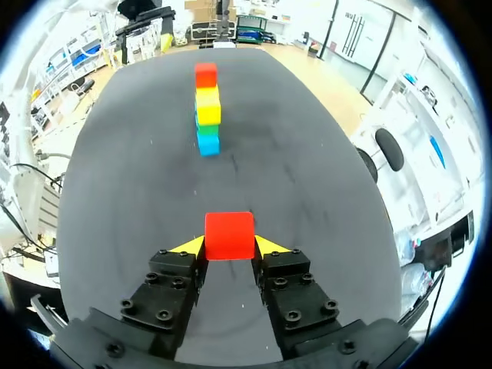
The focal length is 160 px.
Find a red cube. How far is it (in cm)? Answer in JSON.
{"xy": [229, 231], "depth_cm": 9.2}
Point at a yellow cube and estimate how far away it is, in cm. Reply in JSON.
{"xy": [207, 96], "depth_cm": 19.9}
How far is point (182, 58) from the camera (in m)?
0.465
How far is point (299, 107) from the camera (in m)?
0.350
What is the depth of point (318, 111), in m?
0.353
